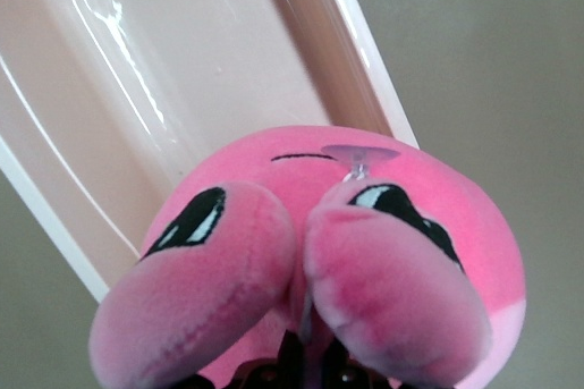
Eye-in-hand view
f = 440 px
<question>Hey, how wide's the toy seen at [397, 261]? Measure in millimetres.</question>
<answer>88 mm</answer>
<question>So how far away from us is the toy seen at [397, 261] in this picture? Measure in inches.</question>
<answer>4 in</answer>
